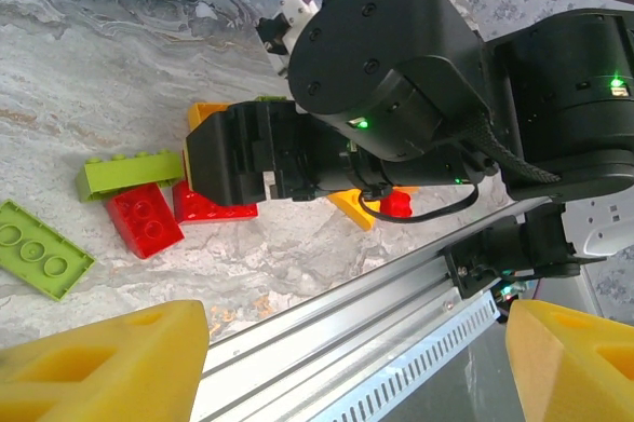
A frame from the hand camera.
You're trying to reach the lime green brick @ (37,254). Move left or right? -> left
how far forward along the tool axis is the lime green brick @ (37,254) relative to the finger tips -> 0.140 metres
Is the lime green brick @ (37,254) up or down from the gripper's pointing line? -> down
